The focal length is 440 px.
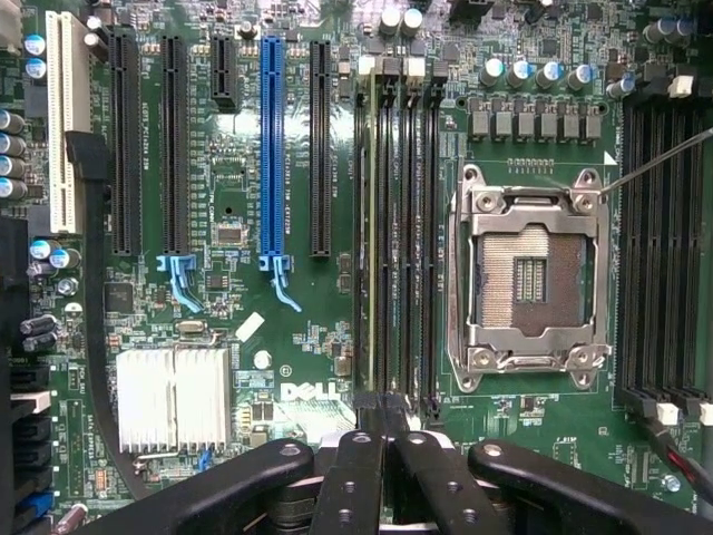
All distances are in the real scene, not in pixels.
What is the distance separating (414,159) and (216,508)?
156 mm

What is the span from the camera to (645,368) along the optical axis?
204mm

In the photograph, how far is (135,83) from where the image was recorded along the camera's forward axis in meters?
0.18

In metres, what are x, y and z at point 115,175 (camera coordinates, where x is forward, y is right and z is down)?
(0.180, -0.099, -0.040)

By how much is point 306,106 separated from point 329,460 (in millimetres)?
147

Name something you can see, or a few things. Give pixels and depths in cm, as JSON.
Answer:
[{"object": "empty processor socket", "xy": [534, 274], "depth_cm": 19.9}, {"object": "silver heatsink", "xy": [174, 398], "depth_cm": 18.3}]

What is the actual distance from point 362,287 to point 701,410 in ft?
0.53

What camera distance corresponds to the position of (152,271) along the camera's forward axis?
189mm

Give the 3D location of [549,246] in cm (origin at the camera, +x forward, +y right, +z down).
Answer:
(19.9, 8.8, -1.2)

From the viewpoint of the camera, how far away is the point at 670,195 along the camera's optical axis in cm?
20.2

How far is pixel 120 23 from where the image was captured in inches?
7.23

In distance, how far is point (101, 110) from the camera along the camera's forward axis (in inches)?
7.27

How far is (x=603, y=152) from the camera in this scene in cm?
20.2

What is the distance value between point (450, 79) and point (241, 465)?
176 mm

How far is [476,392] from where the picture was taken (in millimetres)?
202
